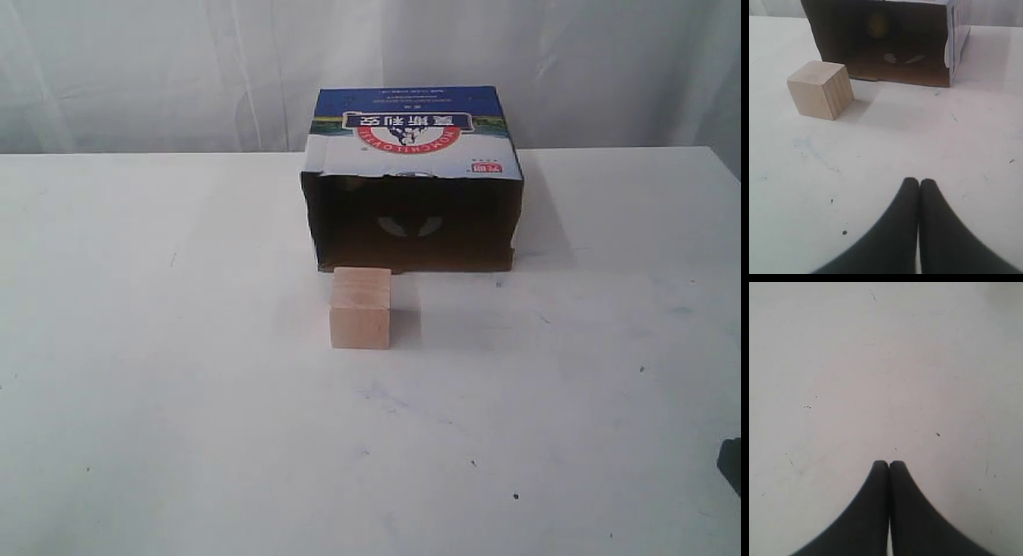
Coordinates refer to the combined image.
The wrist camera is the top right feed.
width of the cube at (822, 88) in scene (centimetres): 8.5
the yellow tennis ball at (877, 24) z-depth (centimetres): 61.3
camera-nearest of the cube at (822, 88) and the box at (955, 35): cube
